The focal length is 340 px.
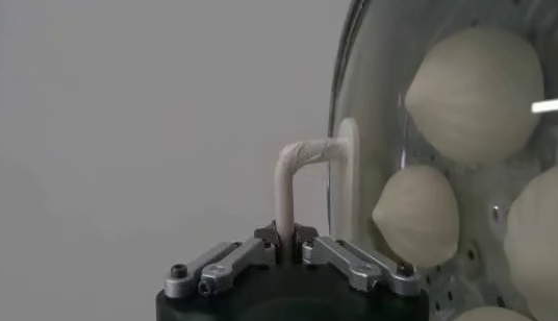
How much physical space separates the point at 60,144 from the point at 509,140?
1.660 ft

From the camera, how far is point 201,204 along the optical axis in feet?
1.58

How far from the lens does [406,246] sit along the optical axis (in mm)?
259

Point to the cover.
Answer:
(372, 115)

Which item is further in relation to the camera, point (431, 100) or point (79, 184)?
point (79, 184)

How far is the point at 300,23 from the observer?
511mm

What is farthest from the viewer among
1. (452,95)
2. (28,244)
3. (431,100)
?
(28,244)

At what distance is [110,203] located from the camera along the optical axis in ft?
1.53

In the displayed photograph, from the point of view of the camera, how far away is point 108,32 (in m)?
0.48

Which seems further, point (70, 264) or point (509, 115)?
point (70, 264)

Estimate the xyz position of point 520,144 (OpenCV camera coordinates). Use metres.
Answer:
(0.146, -0.010, 0.212)

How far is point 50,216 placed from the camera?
0.46 metres

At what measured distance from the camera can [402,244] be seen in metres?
0.26

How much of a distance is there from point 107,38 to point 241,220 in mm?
324

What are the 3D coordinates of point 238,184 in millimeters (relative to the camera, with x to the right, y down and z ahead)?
(-58, 35, 491)

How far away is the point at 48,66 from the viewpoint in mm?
459

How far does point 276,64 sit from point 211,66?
0.312 feet

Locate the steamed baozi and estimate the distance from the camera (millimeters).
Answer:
(476, 89), 192 millimeters

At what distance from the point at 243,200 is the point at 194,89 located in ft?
0.58
